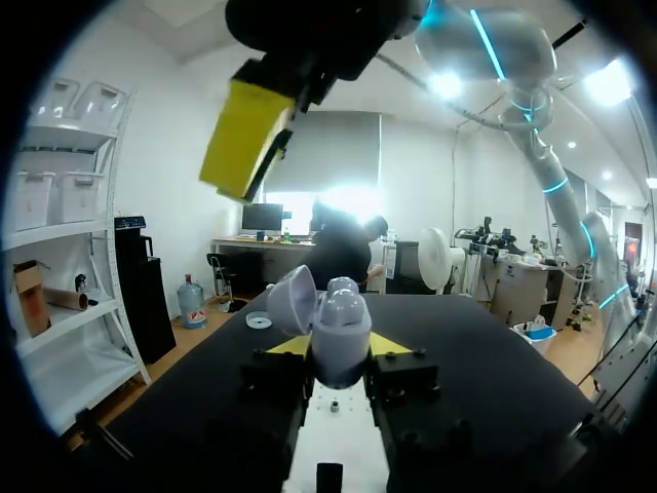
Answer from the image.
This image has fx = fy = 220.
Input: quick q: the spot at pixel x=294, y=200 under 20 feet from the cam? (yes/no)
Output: yes
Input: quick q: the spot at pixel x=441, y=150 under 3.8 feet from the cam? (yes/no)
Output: no
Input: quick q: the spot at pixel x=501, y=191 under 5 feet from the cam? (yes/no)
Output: no
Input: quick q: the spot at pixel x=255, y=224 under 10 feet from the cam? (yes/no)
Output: yes
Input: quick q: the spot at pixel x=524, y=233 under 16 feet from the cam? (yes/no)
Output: yes
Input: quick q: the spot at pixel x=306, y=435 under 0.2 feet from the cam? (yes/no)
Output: no
